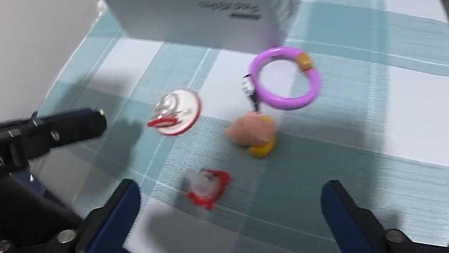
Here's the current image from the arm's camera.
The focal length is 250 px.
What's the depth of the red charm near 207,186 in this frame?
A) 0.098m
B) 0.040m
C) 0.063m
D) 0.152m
D)
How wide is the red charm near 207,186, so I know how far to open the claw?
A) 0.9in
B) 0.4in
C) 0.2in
A)
